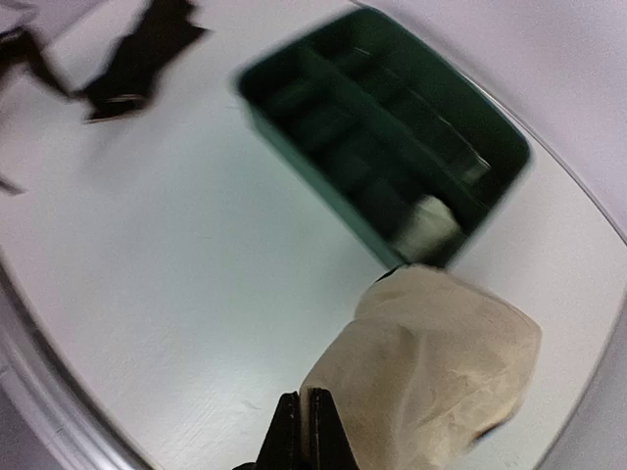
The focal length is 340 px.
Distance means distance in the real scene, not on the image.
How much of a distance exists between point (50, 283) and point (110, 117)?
25.6cm

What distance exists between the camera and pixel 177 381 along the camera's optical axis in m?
0.350

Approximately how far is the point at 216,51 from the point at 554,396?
724mm

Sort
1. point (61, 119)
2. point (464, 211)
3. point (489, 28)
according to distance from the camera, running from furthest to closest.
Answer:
point (61, 119) → point (489, 28) → point (464, 211)

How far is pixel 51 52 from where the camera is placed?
46.9 cm

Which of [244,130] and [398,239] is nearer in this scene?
[398,239]

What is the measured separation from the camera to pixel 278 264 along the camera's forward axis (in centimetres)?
38.7

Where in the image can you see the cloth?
(441, 362)

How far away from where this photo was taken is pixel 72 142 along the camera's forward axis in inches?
16.76

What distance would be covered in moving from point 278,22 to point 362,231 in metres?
0.388

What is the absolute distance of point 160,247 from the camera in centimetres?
38.9

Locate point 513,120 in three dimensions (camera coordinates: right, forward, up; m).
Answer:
(0.336, 0.455, 0.186)

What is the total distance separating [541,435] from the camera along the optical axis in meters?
0.333

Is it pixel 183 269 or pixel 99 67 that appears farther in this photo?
pixel 99 67

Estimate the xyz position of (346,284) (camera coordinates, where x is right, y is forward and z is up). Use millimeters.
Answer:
(46, 383, -56)

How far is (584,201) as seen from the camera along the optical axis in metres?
0.419

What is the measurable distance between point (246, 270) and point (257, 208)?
0.077 m

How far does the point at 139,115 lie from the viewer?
0.436 meters
